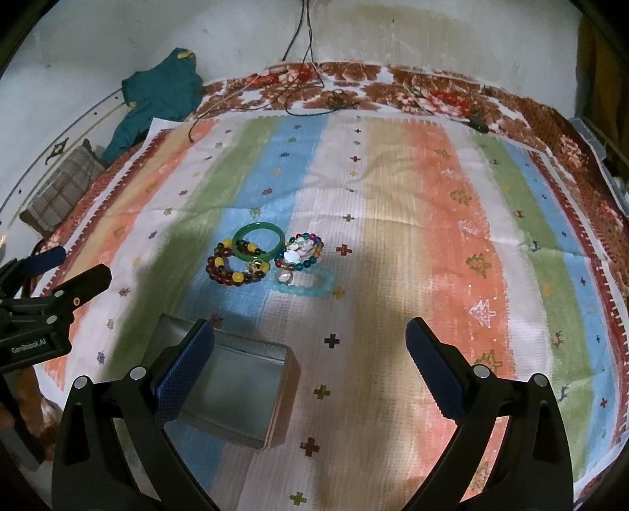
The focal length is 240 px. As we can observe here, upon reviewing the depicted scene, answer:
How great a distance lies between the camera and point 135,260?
1.097ft

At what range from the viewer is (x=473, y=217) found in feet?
1.067

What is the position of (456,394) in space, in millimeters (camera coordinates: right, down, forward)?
(47, 46, 61)

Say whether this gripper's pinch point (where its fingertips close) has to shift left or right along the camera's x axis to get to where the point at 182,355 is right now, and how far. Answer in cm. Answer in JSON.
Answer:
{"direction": "left", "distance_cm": 5.2}

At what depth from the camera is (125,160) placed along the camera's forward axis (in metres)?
0.597

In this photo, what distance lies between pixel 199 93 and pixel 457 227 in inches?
40.59

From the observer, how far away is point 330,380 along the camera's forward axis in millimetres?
220

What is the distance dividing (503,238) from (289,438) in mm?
398

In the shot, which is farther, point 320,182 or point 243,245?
point 320,182

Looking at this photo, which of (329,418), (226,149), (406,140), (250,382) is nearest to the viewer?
(250,382)

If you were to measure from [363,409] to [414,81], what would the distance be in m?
0.899

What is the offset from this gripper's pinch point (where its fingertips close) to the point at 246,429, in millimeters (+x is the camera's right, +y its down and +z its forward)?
(-51, 92, 12)

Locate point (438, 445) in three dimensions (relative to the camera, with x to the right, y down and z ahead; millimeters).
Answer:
(124, 189, 162)

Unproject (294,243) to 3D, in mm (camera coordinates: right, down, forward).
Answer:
(-26, -18, 321)

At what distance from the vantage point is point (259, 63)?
0.743 metres

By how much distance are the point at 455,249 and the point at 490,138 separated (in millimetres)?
476

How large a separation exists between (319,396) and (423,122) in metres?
0.646

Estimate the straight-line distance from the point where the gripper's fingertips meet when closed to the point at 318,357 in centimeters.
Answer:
12.8

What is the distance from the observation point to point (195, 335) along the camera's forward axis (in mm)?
92

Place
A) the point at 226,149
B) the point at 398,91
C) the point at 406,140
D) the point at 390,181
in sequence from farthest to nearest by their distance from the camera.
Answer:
the point at 398,91
the point at 226,149
the point at 406,140
the point at 390,181

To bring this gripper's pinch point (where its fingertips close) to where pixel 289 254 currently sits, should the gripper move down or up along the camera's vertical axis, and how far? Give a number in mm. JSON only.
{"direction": "up", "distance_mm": 40}

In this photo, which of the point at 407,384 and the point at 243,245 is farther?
the point at 243,245

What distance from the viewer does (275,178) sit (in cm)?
41.8

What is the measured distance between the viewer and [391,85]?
0.626 meters

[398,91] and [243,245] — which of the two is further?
[398,91]

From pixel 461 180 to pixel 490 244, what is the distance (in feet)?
0.498

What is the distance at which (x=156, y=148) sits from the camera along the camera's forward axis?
59.6cm
